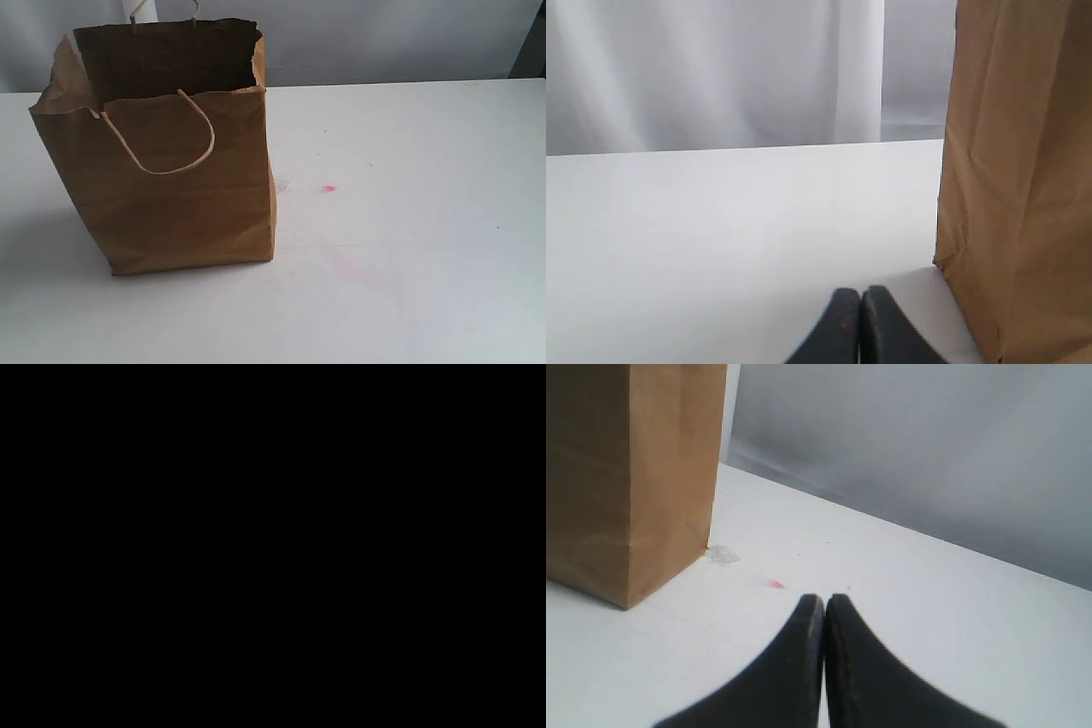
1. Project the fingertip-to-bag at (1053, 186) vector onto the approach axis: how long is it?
13.1 cm
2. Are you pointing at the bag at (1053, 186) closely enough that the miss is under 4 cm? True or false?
false
